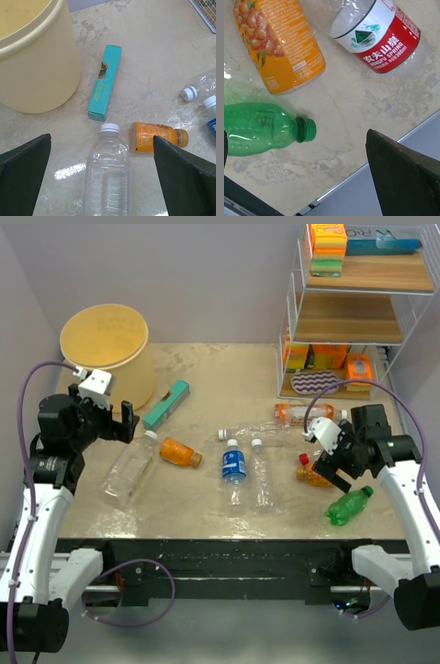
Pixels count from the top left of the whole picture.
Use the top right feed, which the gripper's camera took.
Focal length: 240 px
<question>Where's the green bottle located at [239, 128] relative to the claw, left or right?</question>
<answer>Left</answer>
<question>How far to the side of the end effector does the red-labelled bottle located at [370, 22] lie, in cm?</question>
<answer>Right: 6.6 centimetres</answer>
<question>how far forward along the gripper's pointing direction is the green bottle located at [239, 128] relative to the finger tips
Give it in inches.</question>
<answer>Approx. 2.1 inches</answer>
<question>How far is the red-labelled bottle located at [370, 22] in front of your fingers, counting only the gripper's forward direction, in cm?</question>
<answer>Approx. 11.2 centimetres</answer>
